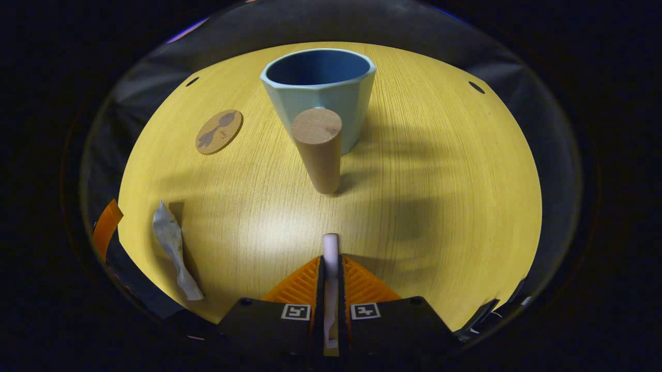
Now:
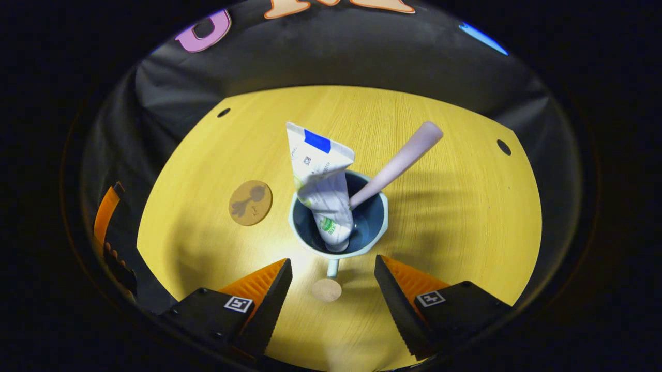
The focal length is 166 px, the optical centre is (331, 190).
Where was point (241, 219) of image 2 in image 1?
[209, 148]
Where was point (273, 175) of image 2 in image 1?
[244, 101]
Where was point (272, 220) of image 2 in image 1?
[242, 138]
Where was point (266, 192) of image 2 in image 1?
[235, 116]
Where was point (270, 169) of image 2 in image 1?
[241, 98]
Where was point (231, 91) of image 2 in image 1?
[199, 66]
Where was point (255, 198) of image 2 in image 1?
[223, 123]
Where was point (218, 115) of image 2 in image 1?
[187, 85]
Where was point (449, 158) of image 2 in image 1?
[422, 81]
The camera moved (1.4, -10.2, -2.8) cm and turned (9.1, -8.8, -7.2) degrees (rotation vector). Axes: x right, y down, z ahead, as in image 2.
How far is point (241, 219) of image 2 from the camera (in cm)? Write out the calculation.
In image 1: (209, 148)
Lens distortion: too large to triangulate
Depth ≈ 22.8 cm
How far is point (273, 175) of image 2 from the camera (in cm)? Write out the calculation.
In image 1: (244, 101)
Lens distortion: too large to triangulate
Depth ≈ 26.1 cm
